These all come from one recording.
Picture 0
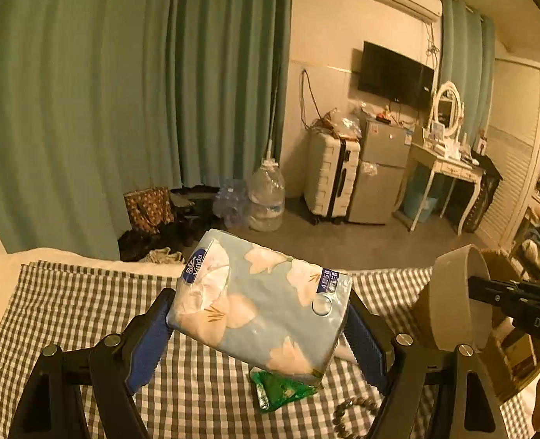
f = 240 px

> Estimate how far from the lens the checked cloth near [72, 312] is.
28.8 cm
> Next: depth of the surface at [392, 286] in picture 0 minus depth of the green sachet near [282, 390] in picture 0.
17.1 cm
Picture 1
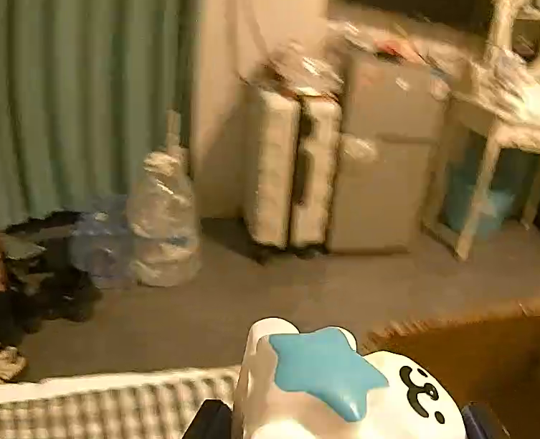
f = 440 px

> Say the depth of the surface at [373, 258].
179.2 cm
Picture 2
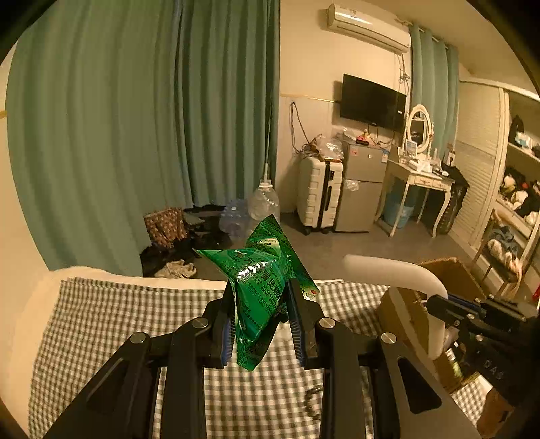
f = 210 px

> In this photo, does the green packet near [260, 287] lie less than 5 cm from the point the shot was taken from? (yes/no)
No
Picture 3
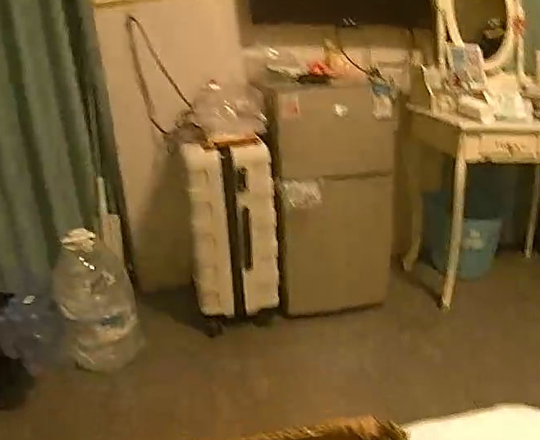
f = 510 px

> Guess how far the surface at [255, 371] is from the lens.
151.9 cm
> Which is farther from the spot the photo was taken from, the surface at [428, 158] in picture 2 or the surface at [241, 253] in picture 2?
The surface at [428, 158] in picture 2
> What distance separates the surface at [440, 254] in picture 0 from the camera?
156.3 cm
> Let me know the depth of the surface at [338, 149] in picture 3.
158.7 cm
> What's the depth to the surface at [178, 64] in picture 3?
177.0 cm
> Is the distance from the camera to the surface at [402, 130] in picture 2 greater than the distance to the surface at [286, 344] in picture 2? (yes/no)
Yes
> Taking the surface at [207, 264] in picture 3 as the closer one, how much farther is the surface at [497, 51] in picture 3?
28.2 cm
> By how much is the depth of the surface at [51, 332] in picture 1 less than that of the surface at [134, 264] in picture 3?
69.8 cm
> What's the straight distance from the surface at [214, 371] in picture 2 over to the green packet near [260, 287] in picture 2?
30.3 cm
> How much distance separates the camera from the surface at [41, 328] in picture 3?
145.2 cm
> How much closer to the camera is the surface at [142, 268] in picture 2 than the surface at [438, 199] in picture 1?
87.3 cm
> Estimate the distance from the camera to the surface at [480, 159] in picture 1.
175.1 cm
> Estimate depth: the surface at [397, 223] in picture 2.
167.6 cm
